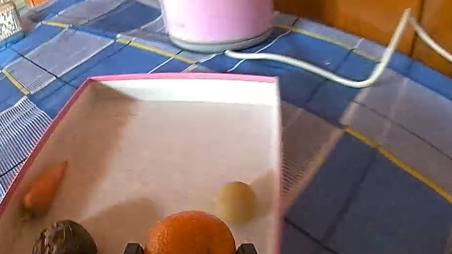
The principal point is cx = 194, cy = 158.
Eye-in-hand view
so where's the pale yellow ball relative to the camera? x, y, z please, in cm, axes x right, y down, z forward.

[2.9, 1.8, 17.6]

